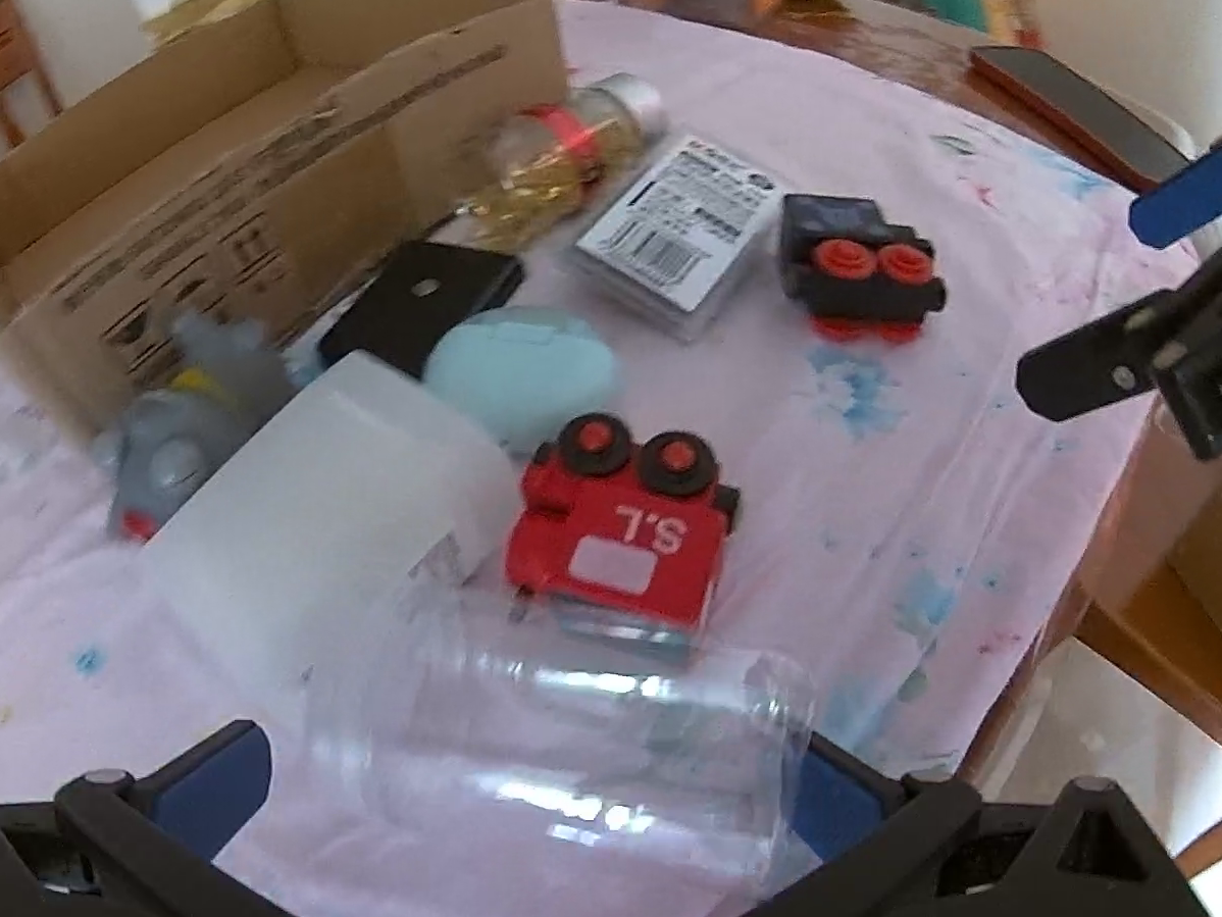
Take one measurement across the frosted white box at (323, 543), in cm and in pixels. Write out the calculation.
Actual size ≈ 8.0 cm
Edge pixels: (210, 652), (459, 414)
Size in the image = √((459 - 210)² + (652 - 414)²) = 344 px
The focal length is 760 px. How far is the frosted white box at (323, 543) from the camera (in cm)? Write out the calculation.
Depth = focal length × actual size / size in the image = 760 × 8.0 / 344 = 17.7 cm
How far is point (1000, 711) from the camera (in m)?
0.16
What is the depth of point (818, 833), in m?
0.11
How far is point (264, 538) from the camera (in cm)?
16.9
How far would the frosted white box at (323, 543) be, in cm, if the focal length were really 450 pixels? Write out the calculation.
Depth = focal length × actual size / size in the image = 450 × 8.0 / 344 = 10.5 cm
